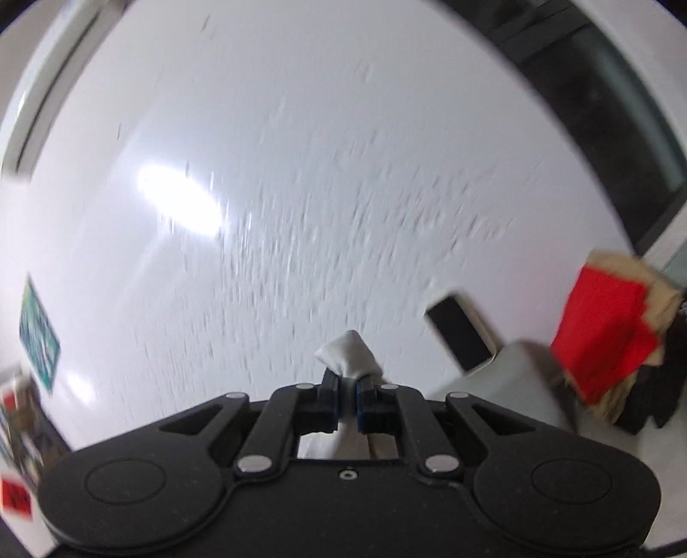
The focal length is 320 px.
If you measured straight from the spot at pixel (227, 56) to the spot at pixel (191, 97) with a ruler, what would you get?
~130 millimetres
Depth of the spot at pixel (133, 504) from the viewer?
~37 millimetres
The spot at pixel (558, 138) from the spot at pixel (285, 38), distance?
~603 millimetres
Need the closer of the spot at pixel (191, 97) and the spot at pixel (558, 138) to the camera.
the spot at pixel (558, 138)
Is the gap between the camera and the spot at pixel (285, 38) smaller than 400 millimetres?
no
